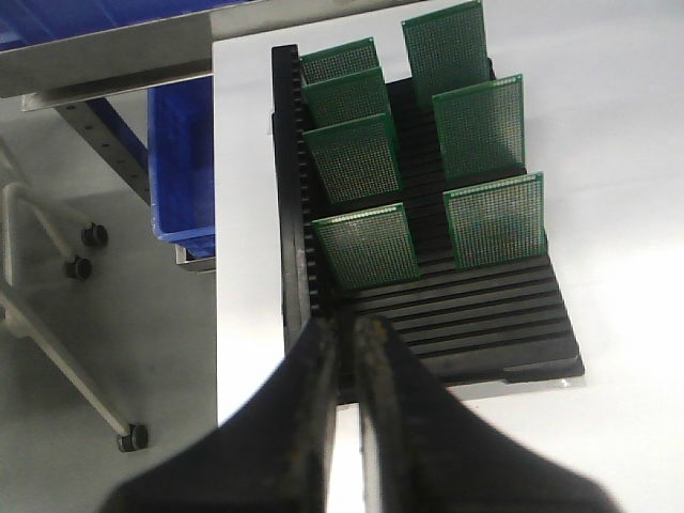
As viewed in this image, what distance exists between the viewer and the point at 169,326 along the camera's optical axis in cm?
122.8

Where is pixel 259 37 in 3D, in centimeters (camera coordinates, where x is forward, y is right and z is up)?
(53.5, -8.5, 19.8)

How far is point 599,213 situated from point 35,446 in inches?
49.04

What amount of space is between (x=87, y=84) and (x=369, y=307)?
0.445 meters

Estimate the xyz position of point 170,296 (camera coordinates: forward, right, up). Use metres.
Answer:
(1.260, -0.413, -0.153)

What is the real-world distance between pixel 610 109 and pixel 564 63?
6.1cm

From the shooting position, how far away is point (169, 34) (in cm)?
53.1

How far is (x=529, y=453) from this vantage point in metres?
0.067

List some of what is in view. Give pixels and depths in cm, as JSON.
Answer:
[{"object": "black slotted rack", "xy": [470, 310], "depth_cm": 35.9}, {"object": "circuit boards", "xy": [366, 246], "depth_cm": 35.2}]

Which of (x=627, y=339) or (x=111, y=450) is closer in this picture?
(x=627, y=339)

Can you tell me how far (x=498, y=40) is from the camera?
1.618 ft

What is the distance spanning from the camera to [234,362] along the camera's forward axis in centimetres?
39.3

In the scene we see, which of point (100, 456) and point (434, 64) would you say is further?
point (100, 456)

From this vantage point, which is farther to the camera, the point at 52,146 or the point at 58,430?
the point at 52,146

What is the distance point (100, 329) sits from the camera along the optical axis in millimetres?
1253

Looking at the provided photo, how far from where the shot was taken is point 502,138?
0.379m

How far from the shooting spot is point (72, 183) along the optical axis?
144.1cm

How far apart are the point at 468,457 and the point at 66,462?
1.312 meters
